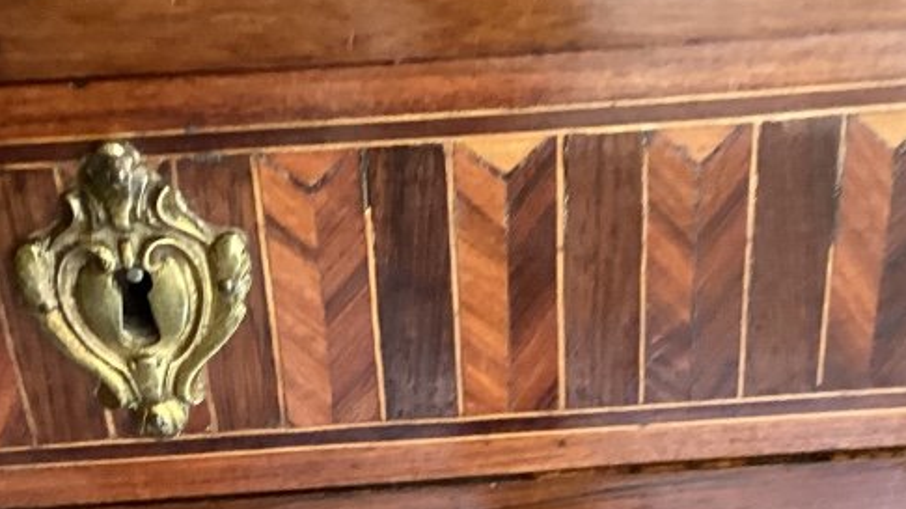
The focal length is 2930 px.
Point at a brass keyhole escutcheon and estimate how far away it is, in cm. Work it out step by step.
Location: (137, 286)
Edges: (92, 151), (183, 431)
Span in pixels = sqrt((183 - 92)^2 + (431 - 151)^2) = 294 px
Physical span ≈ 7.7 cm
Distance = focal length * physical span / span in pixels = 2930 * 7.7 / 294 = 76.7 cm
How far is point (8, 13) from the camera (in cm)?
72.4
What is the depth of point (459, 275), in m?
0.769
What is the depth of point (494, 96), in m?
0.741
